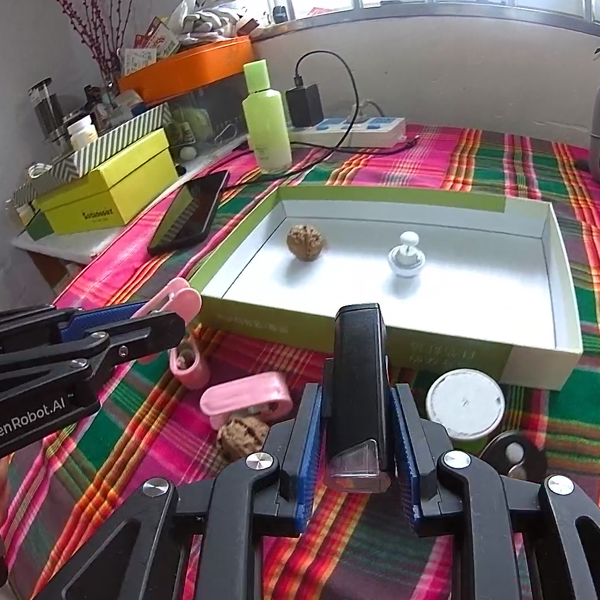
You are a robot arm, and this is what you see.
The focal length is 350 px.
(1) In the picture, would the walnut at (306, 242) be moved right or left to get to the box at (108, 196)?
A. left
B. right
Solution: A.
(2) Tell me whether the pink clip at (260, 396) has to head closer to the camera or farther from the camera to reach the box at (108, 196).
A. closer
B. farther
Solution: B.
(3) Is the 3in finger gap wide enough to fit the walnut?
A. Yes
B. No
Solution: A.
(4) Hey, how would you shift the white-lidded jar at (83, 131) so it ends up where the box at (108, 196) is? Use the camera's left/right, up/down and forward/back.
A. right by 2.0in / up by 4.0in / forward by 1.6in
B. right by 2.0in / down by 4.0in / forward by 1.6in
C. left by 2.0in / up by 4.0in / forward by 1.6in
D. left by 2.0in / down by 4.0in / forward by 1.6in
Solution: B.
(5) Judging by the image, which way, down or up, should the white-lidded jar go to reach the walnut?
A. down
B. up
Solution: A.
